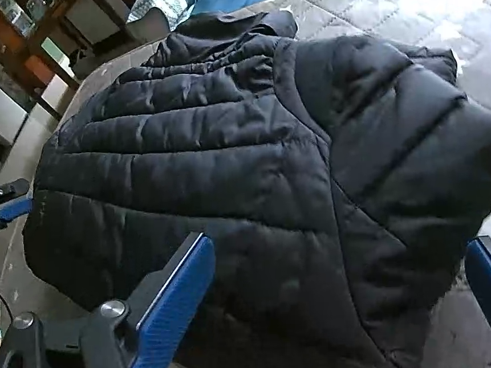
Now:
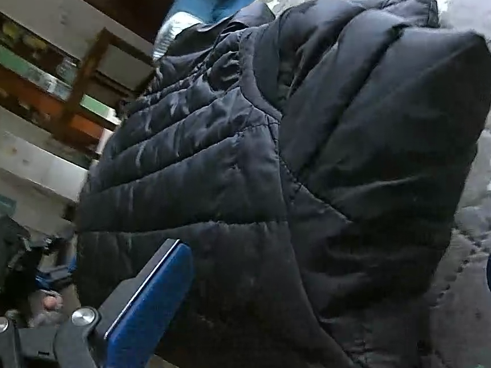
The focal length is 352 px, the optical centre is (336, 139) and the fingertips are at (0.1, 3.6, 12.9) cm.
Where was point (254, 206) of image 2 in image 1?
[301, 217]
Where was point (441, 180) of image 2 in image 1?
[472, 226]
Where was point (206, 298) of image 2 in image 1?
[233, 293]
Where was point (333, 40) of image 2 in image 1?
[389, 86]
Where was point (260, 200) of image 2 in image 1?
[309, 213]
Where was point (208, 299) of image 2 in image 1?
[236, 294]
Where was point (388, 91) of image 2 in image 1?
[449, 151]
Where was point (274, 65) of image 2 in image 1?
[325, 89]
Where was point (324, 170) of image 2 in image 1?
[385, 202]
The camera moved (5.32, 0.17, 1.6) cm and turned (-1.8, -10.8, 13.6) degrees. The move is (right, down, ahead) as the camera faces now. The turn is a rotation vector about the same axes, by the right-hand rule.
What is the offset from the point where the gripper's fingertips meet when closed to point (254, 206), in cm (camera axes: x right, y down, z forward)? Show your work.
Same point in image 1: (301, 217)
Lens distortion: small
With the camera's turn undone = (301, 217) rotated by (1.8, 10.8, -13.6) degrees = (385, 204)
Shift in x = 385 − 254 = 131 px
Pixels from centre = 385 − 336 = 49 px
Depth = (focal length × move right − pixels from centre × move ahead) ÷ shift = (352 × 5.32 − 49 × 1.6) ÷ 131 = (1872.64 − 78.4) ÷ 131 = 1794.24 ÷ 131 = 13.7 cm
Right of the camera = (x − centre x) × depth ÷ focal length = (254 − 336) × 13.7 ÷ 352 = -3.2 cm
Down from the camera = (y − centre y) × depth ÷ focal length = (206 − 139) × 13.7 ÷ 352 = 2.6 cm
From the fingertips = (right, down, depth) − fingertips = (-3.2, 2.6, 13.7) − (0.1, 3.6, 12.9) = (-3.3, -1.0, 0.8) cm
Between the fingers? maybe
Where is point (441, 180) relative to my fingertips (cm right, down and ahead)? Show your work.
Same point in image 1: (472, 226)
Lens distortion: too large to triangulate
Depth ≈ 11.2 cm
Right of the camera ≈ 3.5 cm
Down from the camera ≈ 1.3 cm
From the fingertips = (right, down, depth) − fingertips = (3.5, 1.3, 11.2) − (0.1, 3.6, 12.9) = (3.4, -2.3, -1.7) cm
Between the fingers? no
